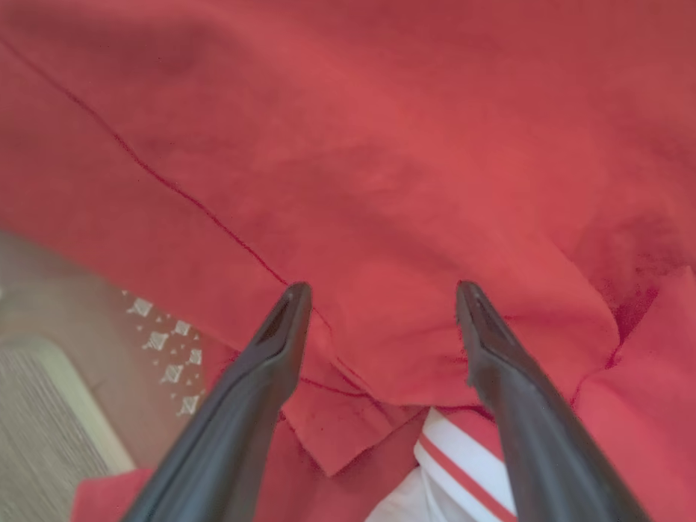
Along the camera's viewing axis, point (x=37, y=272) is 23.4 cm out.
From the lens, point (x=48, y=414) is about 24.4 cm away.
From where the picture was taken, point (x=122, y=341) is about 23.9 cm away.
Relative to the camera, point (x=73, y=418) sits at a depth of 24.4 cm.
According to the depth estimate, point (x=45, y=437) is 24.6 cm from the camera.
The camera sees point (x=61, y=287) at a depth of 23.4 cm.
